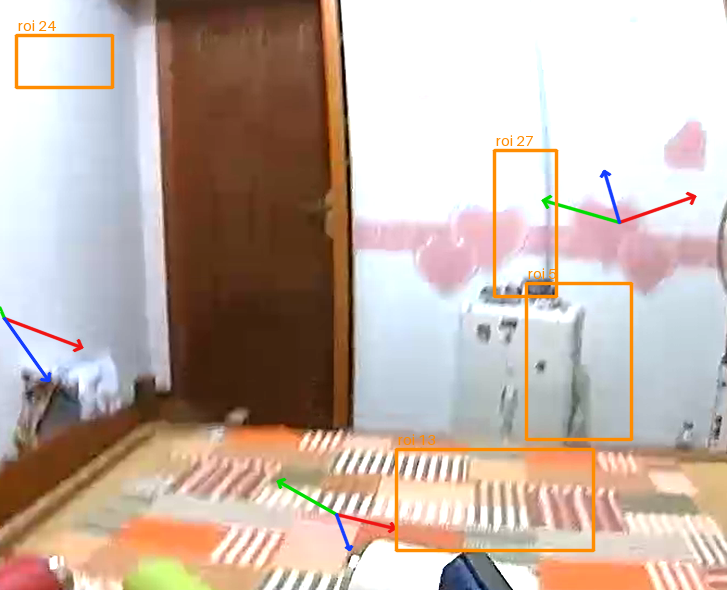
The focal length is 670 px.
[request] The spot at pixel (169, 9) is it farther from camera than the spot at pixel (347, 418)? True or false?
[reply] true
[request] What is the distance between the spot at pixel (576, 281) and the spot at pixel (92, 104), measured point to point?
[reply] 6ft
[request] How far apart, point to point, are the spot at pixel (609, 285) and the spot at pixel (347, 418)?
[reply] 3ft
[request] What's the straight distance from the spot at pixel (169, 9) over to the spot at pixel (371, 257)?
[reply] 5ft
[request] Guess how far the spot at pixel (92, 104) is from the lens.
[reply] 8ft
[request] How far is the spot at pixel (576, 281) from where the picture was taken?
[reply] 7ft
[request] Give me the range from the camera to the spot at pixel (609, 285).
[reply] 7ft
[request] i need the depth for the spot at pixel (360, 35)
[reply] 7ft
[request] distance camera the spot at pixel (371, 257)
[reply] 8ft
